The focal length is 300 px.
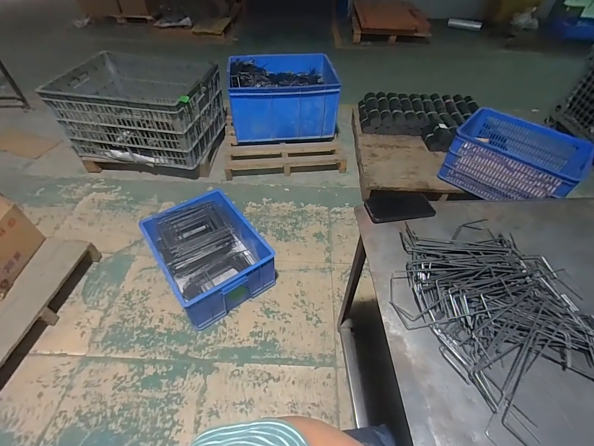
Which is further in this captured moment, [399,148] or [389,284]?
[399,148]

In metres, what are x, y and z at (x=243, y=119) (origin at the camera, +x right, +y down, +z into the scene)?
(-0.339, -0.659, 1.889)

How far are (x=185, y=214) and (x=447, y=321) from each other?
1.252 m

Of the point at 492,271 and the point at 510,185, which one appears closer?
the point at 492,271

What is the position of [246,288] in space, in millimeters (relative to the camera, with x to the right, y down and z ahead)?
(-216, 282, 1271)

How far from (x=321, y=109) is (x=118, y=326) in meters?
1.575

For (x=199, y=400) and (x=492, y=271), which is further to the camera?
(x=199, y=400)

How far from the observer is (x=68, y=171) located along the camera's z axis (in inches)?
75.54

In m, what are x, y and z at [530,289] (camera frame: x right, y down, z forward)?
(0.441, 0.125, 0.561)

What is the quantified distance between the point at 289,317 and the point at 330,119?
4.209 feet

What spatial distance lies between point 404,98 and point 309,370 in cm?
191.7

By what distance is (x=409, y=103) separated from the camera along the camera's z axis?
209.2cm

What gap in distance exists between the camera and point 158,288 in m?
1.401

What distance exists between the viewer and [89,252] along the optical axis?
143.8 cm

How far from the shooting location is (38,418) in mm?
1032

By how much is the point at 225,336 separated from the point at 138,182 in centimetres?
117.8

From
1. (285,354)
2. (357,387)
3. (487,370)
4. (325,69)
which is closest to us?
(487,370)

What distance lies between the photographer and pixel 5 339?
3.566 feet

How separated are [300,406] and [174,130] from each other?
1482 millimetres

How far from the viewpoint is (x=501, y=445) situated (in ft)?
1.380

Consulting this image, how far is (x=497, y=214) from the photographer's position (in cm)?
74.2

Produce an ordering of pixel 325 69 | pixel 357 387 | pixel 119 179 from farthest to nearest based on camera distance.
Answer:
pixel 325 69 > pixel 119 179 > pixel 357 387

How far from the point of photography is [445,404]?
458mm
